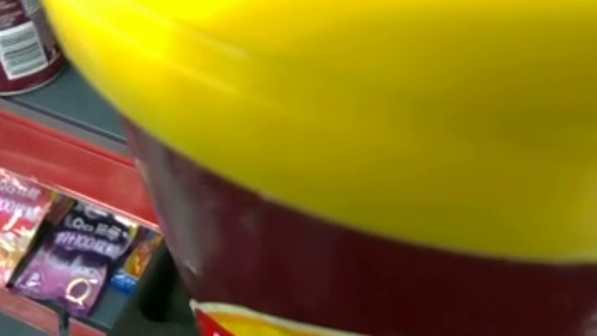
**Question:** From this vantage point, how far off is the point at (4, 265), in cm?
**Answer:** 74.0

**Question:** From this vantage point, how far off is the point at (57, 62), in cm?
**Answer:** 35.3

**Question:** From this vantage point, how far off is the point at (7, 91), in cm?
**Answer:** 34.8

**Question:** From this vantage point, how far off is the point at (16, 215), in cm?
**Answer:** 76.3

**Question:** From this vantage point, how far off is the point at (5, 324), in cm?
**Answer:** 108.7

